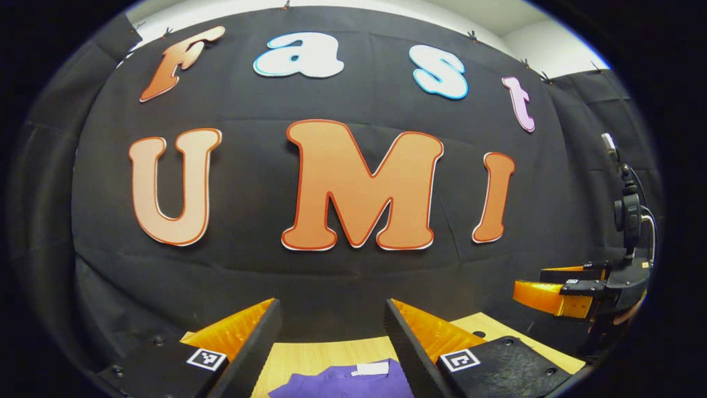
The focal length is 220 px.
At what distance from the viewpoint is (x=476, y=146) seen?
526 mm

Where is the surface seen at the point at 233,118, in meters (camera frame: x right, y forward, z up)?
(-0.266, 0.419, 0.217)

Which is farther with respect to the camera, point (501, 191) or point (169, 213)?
point (501, 191)

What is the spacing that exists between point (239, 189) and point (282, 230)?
0.144m

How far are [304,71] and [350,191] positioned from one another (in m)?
0.339

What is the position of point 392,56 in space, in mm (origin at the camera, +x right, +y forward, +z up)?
(116, 473, 438)

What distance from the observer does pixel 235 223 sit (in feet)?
1.454

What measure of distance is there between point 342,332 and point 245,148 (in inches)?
23.67

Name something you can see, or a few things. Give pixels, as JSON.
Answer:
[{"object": "wooden table", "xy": [313, 355]}]

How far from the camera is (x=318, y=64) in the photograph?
0.431 m

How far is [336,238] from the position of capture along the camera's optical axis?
475 mm

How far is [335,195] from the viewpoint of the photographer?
45.5 centimetres

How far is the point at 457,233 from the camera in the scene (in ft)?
1.782

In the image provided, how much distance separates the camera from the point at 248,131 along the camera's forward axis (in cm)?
42.9

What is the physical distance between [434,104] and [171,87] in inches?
28.45

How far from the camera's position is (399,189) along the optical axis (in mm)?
479
